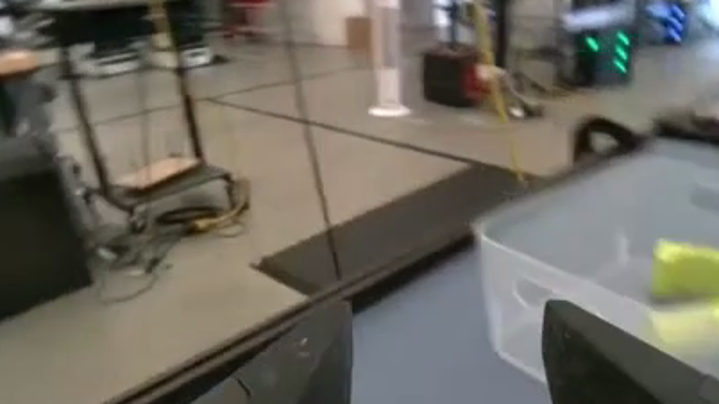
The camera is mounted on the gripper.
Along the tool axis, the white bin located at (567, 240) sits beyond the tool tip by 28.9 centimetres.
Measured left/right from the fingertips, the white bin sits 10.8 centimetres right.
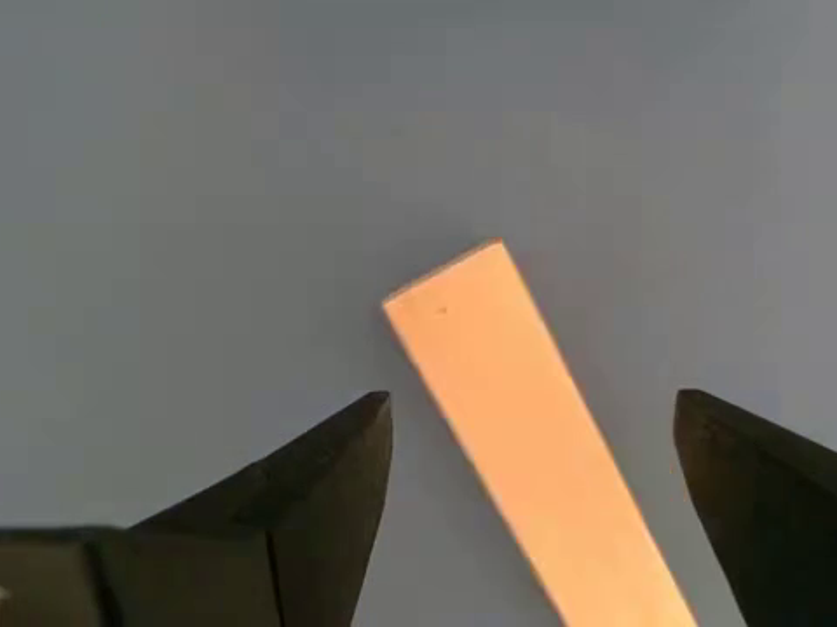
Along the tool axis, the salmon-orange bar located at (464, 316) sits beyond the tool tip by 2.7 centimetres.
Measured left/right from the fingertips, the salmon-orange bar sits 1.3 centimetres left.
